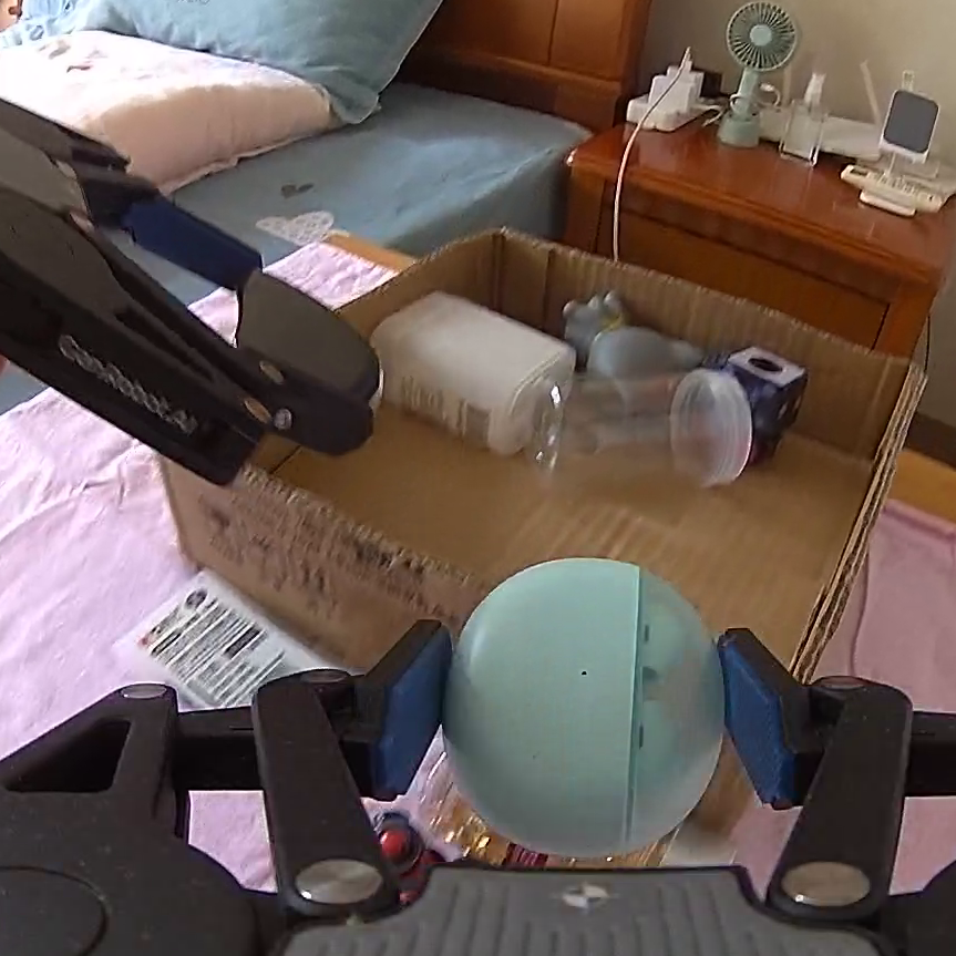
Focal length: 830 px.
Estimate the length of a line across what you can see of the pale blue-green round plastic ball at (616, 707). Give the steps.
True size ≈ 4.5 cm
Endpoints: (444, 707), (722, 707)
Size in pixels = 722 - 444 = 278 px
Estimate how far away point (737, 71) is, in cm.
117.3
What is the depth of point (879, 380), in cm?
40.5
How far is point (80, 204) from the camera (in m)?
0.181
